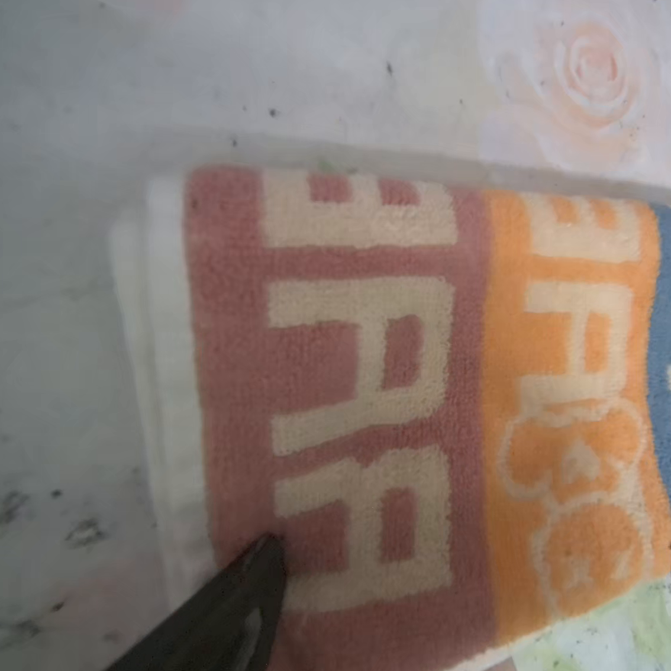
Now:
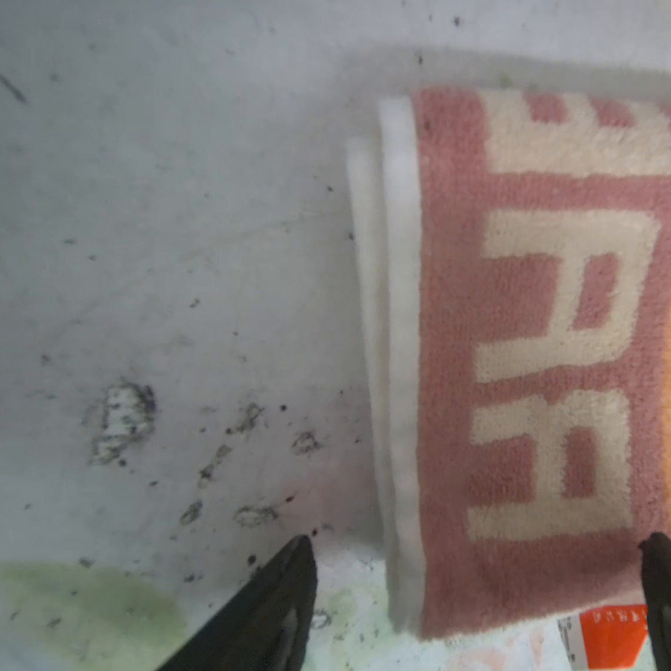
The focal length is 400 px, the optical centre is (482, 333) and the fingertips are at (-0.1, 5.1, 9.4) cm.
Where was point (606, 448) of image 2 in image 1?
[425, 507]
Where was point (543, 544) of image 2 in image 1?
[356, 612]
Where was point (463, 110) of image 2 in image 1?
[236, 190]
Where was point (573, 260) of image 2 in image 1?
[370, 325]
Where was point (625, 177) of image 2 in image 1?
[410, 247]
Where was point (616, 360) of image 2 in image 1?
[431, 416]
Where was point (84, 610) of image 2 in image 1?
out of view
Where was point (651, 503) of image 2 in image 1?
[470, 557]
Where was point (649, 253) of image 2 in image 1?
[448, 313]
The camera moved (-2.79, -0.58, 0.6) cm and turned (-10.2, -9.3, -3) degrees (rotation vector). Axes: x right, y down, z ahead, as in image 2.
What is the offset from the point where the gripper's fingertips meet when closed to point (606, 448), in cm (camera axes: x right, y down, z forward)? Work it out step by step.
In image 1: (425, 507)
Lens distortion: small
With the camera's turn undone = (425, 507) rotated by (10.2, 9.3, 3) degrees = (485, 425)
Disparity in x = 485 - 606 = -121 px
Pixels from centre = 485 - 482 = 3 px
Depth = (focal length * move right - pixels from centre * move ahead) / disparity = (400 * (-2.79) - 3 * 0.6) / (-121) = (-1116 - 1.8) / (-121) = -1117.8 / (-121) = 9.2 cm
Right of the camera ~ 2.9 cm
Down from the camera ~ 2.5 cm
From the fingertips = (right, down, depth) - fingertips = (2.9, 2.5, 9.2) - (-0.1, 5.1, 9.4) = (3.0, -2.6, -0.2) cm
Would closing now pinch that exact spot? no
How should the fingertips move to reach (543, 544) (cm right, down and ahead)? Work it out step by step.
In image 1: (356, 612)
Lens distortion: small
With the camera's turn undone = (356, 612) rotated by (10.2, 9.3, 3) degrees = (422, 505)
Disparity in x = 422 - 543 = -121 px
Pixels from centre = 422 - 482 = -60 px
Depth = (focal length * move right - pixels from centre * move ahead) / disparity = (400 * (-2.79) - (-60) * 0.6) / (-121) = (-1116 - (-36)) / (-121) = -1080 / (-121) = 8.9 cm
Right of the camera ~ 1.4 cm
Down from the camera ~ 4.4 cm
From the fingertips = (right, down, depth) - fingertips = (1.4, 4.4, 8.9) - (-0.1, 5.1, 9.4) = (1.5, -0.7, -0.5) cm
Would closing now pinch that exact spot? yes
